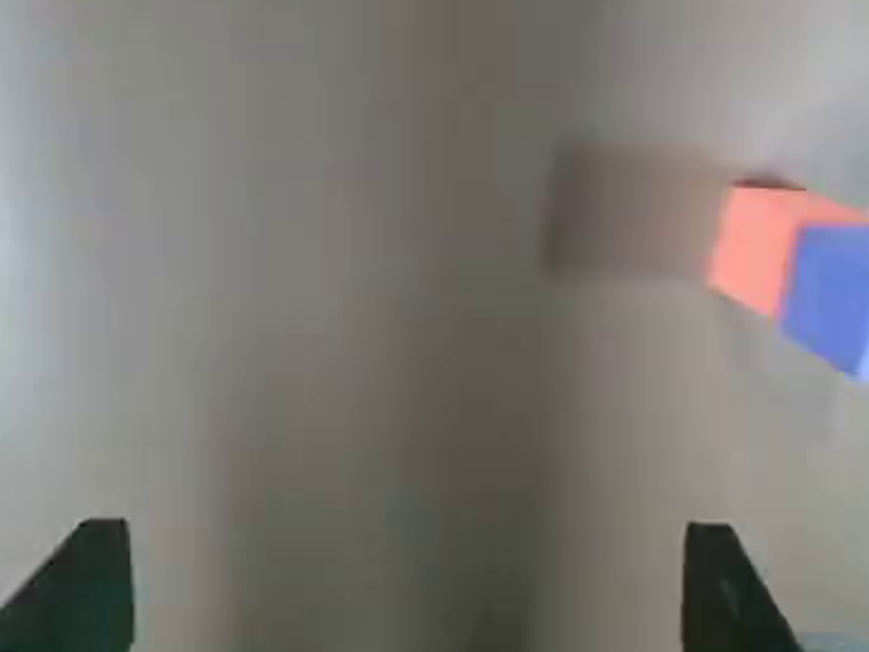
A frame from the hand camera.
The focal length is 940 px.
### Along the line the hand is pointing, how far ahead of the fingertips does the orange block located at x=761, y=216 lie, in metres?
0.363 meters

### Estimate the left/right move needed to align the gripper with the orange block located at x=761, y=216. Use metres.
right: 0.165 meters

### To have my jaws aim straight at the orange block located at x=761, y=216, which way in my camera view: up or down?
up

